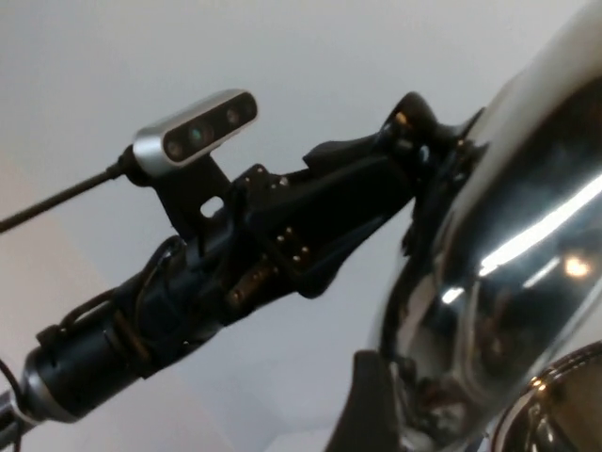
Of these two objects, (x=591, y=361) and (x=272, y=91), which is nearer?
(x=591, y=361)

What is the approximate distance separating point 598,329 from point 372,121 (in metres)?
0.387

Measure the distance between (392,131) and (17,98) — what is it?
3.038 ft

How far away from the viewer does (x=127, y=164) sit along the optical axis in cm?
29.6

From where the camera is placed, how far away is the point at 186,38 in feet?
2.525

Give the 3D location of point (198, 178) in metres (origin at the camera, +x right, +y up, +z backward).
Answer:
(-0.053, 0.032, -0.303)

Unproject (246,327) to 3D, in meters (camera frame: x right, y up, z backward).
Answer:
(-0.116, -0.196, -1.259)

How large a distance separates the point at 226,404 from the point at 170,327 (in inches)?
47.95

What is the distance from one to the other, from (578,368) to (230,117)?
51.8 centimetres

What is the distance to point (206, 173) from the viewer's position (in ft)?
0.997

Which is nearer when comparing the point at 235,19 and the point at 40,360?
the point at 40,360

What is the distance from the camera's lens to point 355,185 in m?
0.238

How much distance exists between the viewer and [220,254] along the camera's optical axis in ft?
0.893

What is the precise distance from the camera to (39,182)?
105.4cm

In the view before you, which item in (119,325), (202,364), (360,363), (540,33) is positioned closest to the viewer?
(360,363)

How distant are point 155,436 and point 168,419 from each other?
52 mm

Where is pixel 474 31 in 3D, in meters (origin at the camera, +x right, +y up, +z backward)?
(0.187, 0.221, -0.615)

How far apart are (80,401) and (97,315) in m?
0.060

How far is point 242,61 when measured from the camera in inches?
29.57

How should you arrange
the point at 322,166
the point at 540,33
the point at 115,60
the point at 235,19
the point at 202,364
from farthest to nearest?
the point at 202,364
the point at 115,60
the point at 235,19
the point at 540,33
the point at 322,166

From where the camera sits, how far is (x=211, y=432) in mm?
1573

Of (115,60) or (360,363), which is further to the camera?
(115,60)

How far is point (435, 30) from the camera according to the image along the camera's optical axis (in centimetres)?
63.2
